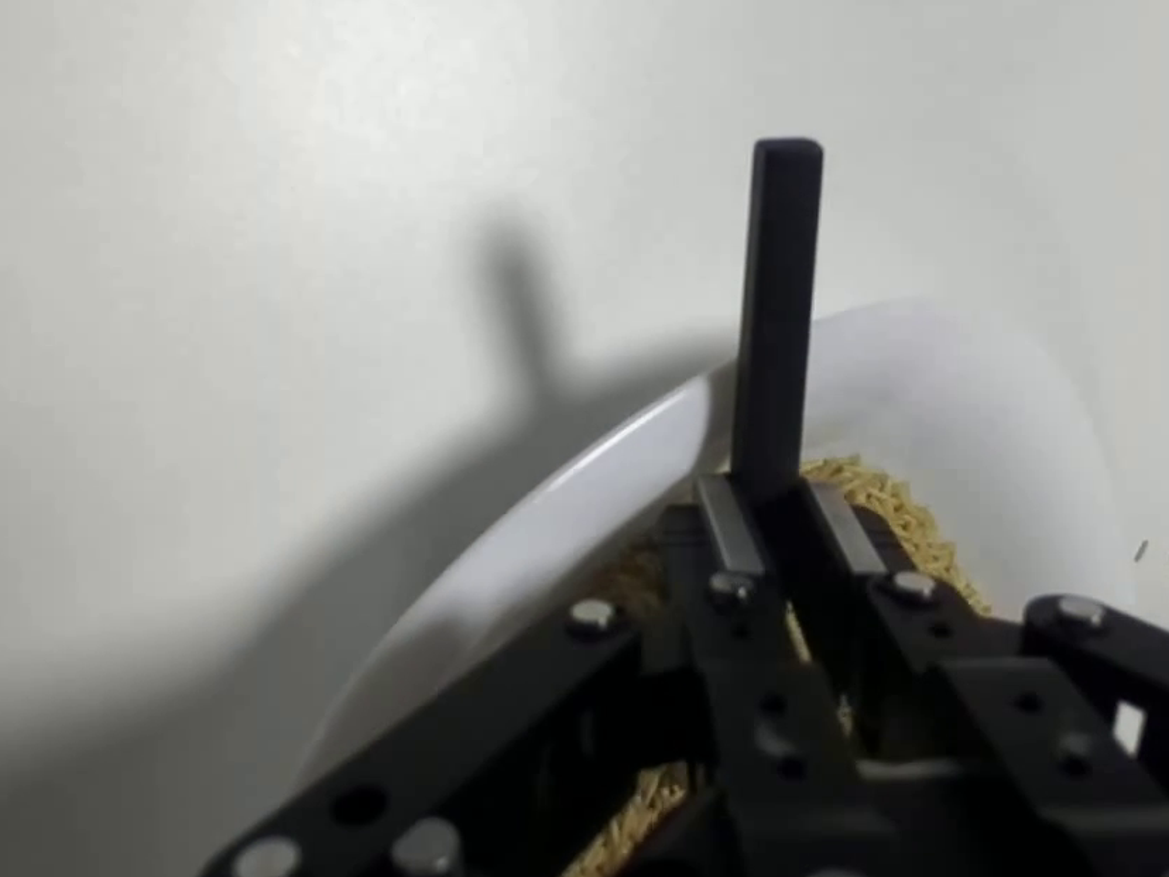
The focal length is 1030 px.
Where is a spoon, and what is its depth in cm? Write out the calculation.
Position in the image: (778, 293)
Endpoints: (761, 503), (789, 139)
Size in pixels = sqrt((789 - 761)^2 + (503 - 139)^2) = 365 px
True size: about 5.5 cm
Distance = focal length * true size / size in pixels = 1030 * 5.5 / 365 = 15.5 cm
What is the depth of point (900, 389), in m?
0.202
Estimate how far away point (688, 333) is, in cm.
21.4
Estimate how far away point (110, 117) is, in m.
0.151
